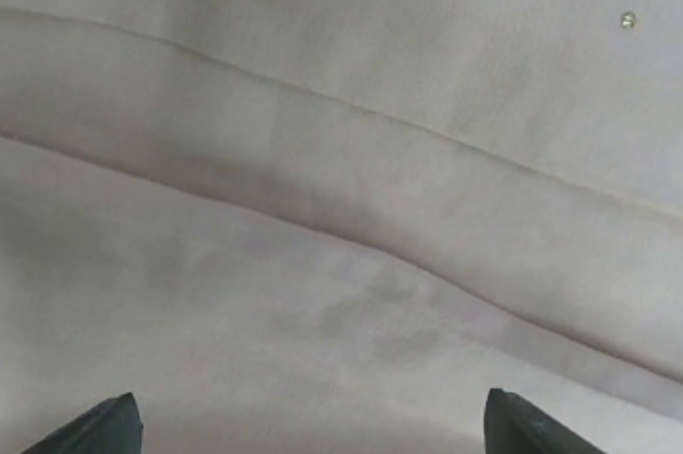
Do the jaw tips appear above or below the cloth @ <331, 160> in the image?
Below.
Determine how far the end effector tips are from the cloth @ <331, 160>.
6.1 centimeters.
